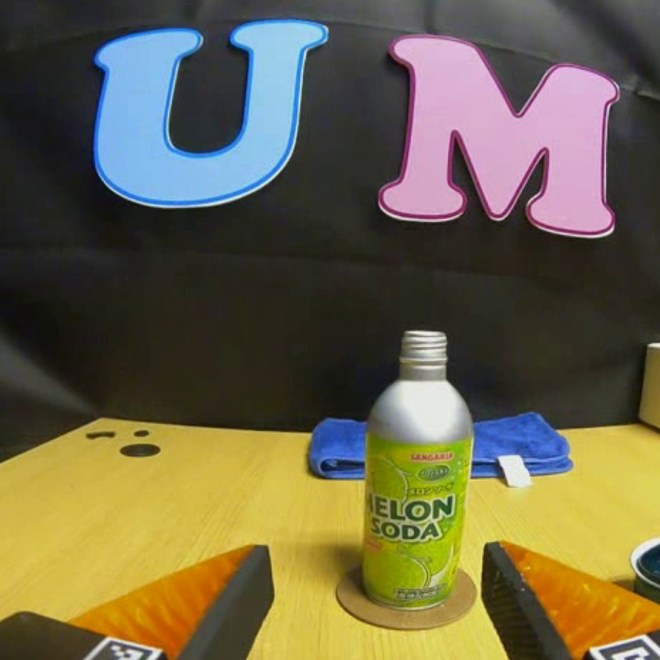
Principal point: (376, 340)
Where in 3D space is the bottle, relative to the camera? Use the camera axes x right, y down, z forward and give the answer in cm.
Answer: (2.1, 4.6, 22.5)
